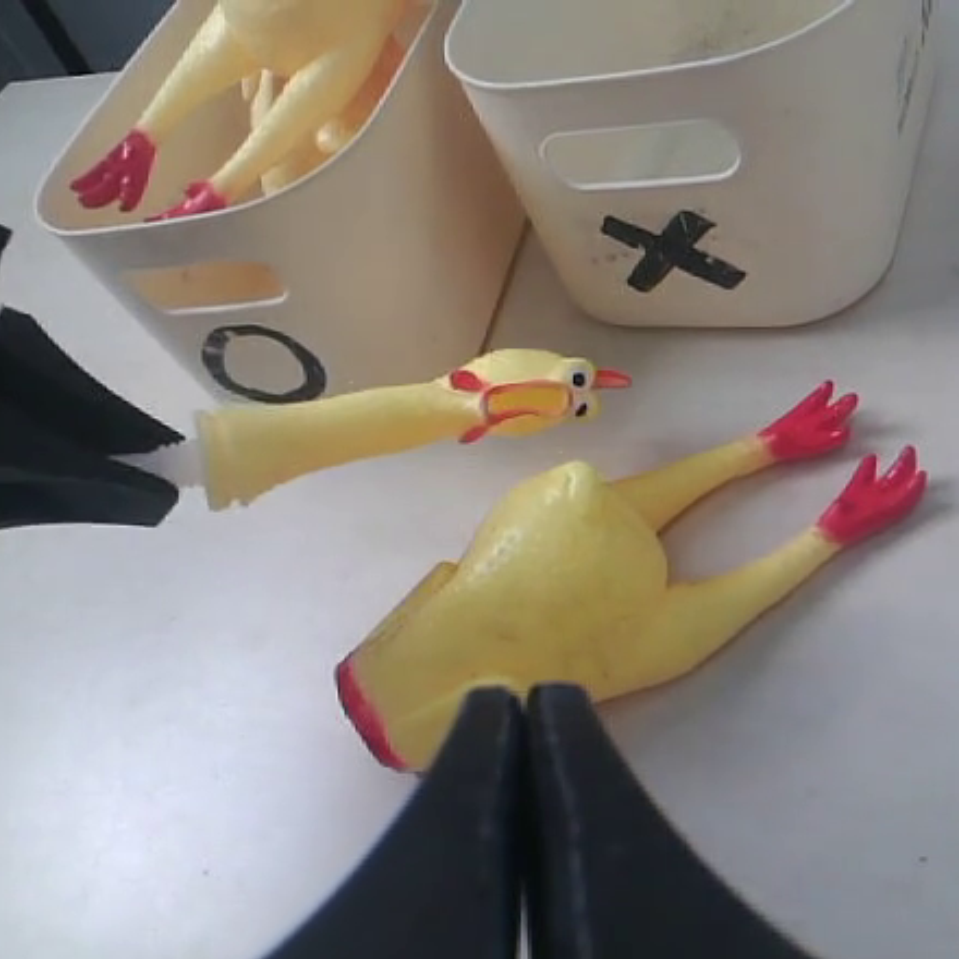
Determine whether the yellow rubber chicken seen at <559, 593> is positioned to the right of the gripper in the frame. Yes
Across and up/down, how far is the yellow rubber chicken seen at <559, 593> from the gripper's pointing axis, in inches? right by 0.6 and down by 3.7
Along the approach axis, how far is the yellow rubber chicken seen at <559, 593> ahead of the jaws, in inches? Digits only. 9.0
